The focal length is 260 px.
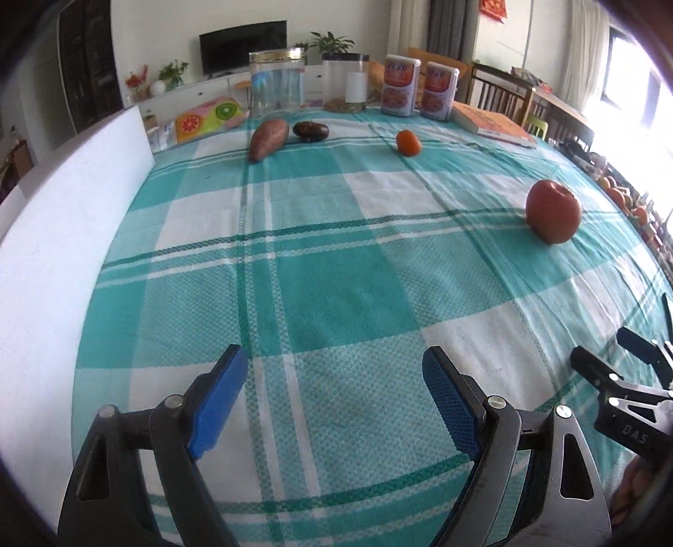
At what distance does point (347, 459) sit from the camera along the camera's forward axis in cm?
9.9

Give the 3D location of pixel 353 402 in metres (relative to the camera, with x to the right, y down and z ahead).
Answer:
(0.010, 0.061, 0.117)

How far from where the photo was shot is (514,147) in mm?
381

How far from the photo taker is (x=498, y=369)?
0.408 ft

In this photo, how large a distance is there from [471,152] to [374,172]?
200 mm

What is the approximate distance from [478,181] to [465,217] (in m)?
0.094

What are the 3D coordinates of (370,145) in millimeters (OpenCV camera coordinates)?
(48, -169, 297)

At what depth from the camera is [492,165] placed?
0.978ft

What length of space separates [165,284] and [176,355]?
0.058 meters

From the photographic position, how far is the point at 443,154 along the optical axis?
301 mm

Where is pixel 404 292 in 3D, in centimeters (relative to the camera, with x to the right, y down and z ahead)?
(4.5, 0.9, 15.9)

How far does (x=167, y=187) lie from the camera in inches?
9.33

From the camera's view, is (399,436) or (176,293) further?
(176,293)

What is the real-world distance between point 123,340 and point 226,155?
248 millimetres

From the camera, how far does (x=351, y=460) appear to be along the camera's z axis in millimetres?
99

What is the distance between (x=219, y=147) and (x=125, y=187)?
0.467ft

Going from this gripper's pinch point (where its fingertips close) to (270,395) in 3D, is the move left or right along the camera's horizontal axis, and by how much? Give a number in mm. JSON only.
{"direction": "left", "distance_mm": 31}

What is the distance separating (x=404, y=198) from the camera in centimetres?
22.4

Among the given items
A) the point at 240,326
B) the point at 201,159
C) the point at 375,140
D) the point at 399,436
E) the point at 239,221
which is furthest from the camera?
the point at 375,140

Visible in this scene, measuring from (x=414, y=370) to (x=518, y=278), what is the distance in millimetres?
122

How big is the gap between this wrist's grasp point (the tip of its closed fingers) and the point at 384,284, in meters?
0.055

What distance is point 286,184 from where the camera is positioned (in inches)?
9.12

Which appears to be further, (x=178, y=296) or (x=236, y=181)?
(x=236, y=181)

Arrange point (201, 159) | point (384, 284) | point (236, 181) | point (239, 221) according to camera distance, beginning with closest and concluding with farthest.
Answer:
point (384, 284), point (239, 221), point (236, 181), point (201, 159)

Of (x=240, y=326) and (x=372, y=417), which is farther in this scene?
(x=240, y=326)

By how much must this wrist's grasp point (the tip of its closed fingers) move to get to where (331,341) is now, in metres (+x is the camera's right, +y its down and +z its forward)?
(-0.001, -0.001, 0.007)

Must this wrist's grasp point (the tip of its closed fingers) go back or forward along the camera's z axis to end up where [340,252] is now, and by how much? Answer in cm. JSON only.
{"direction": "forward", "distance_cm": 4.8}
